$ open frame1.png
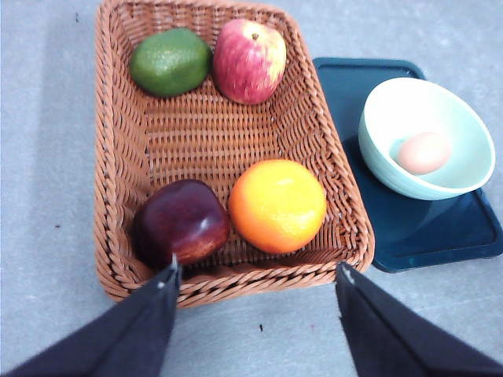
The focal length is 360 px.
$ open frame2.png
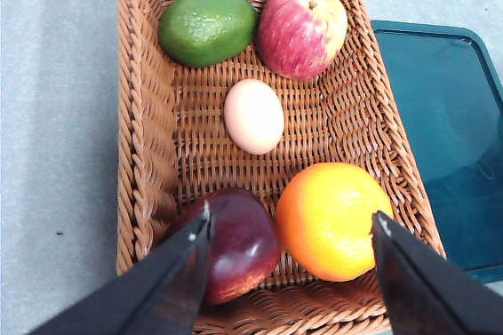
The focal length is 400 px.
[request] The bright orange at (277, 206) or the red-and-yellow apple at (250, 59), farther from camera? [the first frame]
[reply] the red-and-yellow apple
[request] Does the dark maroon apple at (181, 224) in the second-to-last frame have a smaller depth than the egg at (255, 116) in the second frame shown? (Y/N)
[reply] Y
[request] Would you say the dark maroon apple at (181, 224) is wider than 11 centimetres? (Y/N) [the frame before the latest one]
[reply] N
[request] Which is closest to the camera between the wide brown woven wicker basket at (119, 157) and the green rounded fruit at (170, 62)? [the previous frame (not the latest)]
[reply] the wide brown woven wicker basket
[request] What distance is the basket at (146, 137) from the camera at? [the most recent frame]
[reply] 24.4 centimetres
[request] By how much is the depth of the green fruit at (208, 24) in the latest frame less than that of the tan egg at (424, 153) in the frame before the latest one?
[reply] 9.1 centimetres
